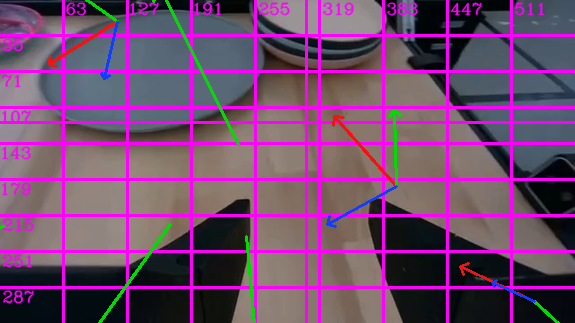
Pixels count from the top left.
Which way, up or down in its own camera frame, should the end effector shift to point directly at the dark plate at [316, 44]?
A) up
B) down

A)

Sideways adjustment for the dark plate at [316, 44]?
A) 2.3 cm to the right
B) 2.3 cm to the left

A)

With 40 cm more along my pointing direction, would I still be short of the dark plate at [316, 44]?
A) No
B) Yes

A)

